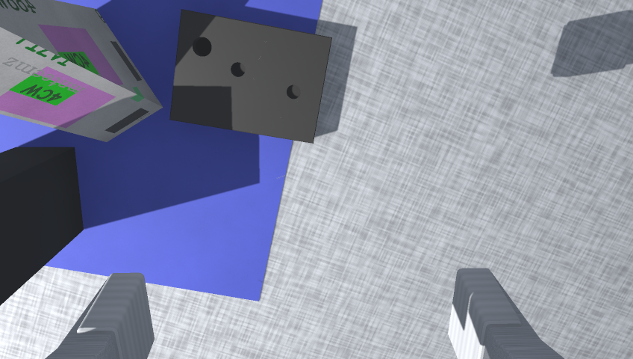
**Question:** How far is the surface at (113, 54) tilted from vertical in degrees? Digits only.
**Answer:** 0

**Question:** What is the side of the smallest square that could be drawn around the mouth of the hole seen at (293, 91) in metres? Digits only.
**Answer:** 0.01

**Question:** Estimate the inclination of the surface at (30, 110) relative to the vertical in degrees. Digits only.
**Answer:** 22

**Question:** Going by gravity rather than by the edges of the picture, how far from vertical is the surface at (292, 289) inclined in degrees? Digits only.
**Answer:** 90

